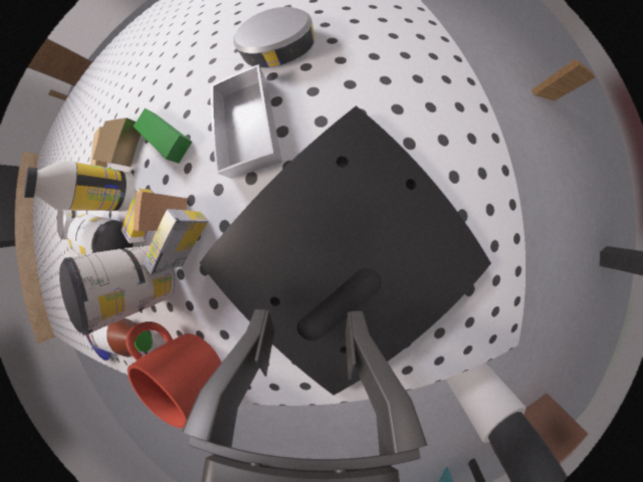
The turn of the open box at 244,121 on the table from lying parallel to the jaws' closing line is 77 degrees.
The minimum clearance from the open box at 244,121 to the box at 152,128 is 4.1 cm.
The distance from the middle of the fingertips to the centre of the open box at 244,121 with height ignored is 17.4 cm.
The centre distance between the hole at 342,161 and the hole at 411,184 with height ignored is 5.5 cm.
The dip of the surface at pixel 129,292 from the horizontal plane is 90 degrees.
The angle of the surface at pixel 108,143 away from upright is 90 degrees.
